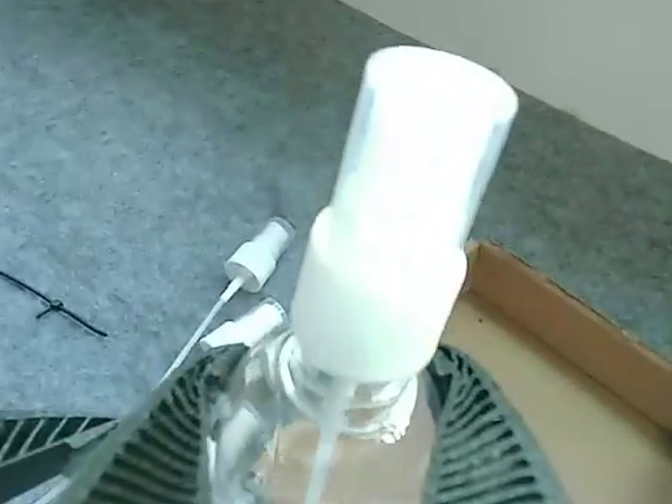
camera to the cardboard box seen at column 597, row 335 distance pls
Reply in plain English.
=> The cardboard box seen at column 597, row 335 sits 27.1 cm from the camera.
Who is nearer to the camera, the surface at column 16, row 460 or the surface at column 572, row 108? Reply in plain English.
=> Of the surface at column 16, row 460 and the surface at column 572, row 108, the camera is closer to the surface at column 16, row 460.
The surface at column 651, row 270 — depth? Reply in plain English.
=> In camera coordinates, the surface at column 651, row 270 has a depth of 32.8 cm.
Can you measure the cardboard box seen at column 597, row 335 to the surface at column 220, row 209? Reply in plain English.
=> Measured point to point, the cardboard box seen at column 597, row 335 and the surface at column 220, row 209 are 21.4 cm apart.
How far back from the lens is the surface at column 234, row 99? Reply in plain English.
=> Along the camera's viewing axis, the surface at column 234, row 99 is 39.9 cm out.
Relative to the camera, is the surface at column 501, row 70 nearer than the surface at column 220, row 209?
=> no
Give the depth of the surface at column 313, row 347 relative to the camera. Reply in plain English.
=> The surface at column 313, row 347 is at a depth of 9.7 cm.
